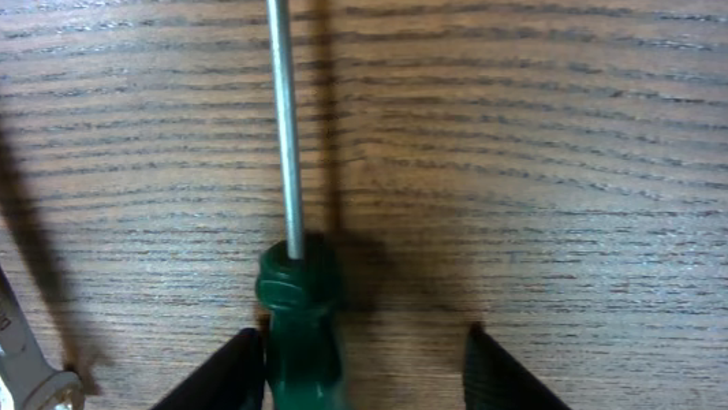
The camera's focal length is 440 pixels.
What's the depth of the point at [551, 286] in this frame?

about 8.8cm

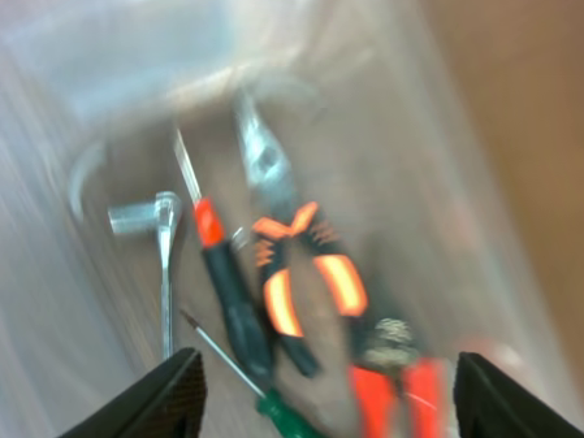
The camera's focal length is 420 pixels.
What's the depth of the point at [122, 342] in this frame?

about 23.3cm

